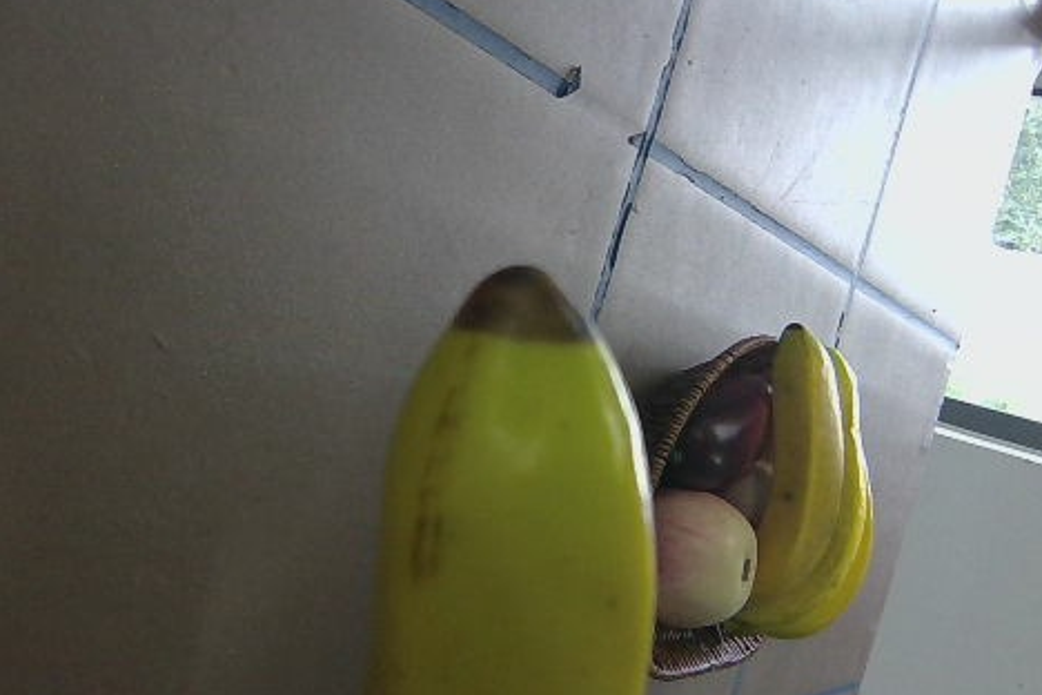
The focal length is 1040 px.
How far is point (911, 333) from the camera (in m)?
1.037
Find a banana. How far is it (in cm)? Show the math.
Position in the image: (802, 506)
Edges: (783, 598), (819, 342)
Size in pixels = √((819 − 783)² + (598 − 342)²) = 259 px
Actual size ≈ 16.0 cm
Distance from the camera = focal length × actual size / size in pixels = 1040 × 16.0 / 259 = 64.2 cm
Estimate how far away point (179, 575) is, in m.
0.404
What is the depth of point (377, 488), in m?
0.480
